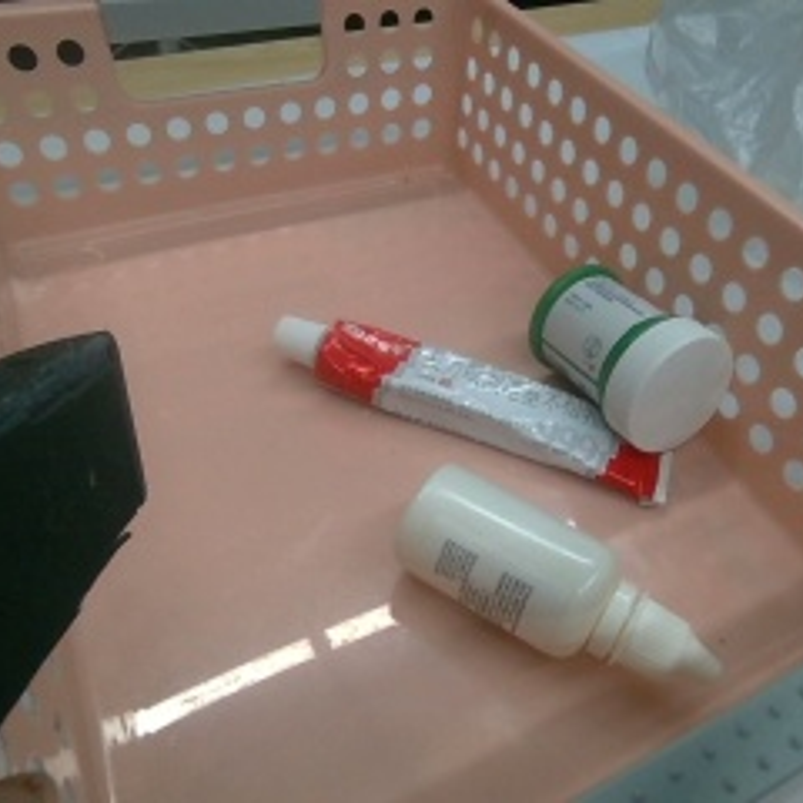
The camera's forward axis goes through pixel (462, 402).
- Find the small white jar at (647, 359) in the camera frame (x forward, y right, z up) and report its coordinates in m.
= 0.203, 0.051, 0.012
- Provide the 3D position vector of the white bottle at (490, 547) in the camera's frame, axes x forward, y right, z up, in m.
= 0.181, 0.007, -0.036
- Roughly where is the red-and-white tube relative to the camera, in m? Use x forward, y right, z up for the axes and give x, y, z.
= 0.230, -0.012, 0.006
